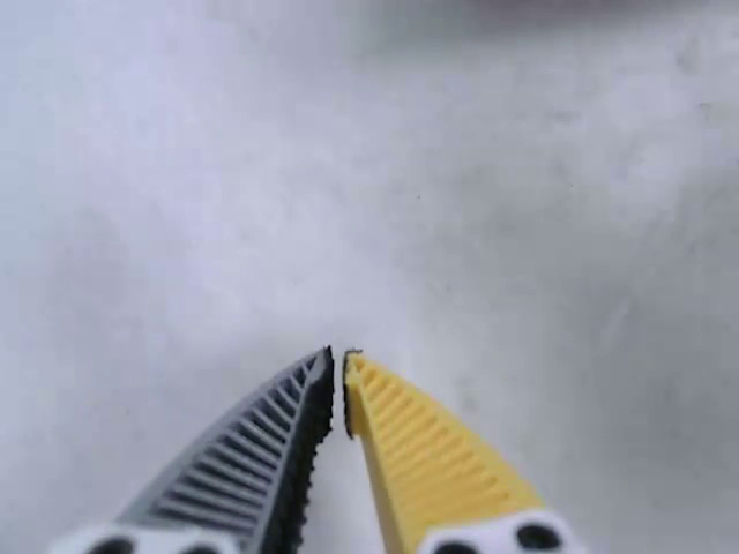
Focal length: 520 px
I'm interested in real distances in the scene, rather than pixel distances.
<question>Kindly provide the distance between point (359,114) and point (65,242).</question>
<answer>116 mm</answer>
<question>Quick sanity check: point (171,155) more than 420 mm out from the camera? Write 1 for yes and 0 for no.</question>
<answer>0</answer>
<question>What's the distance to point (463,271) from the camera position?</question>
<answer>164 mm</answer>
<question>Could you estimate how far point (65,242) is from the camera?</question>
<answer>190 mm</answer>
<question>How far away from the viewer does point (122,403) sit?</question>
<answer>169 mm</answer>
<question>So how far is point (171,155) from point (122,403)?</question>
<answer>90 mm</answer>
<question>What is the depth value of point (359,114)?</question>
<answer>186 mm</answer>
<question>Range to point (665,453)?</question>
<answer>142 mm</answer>
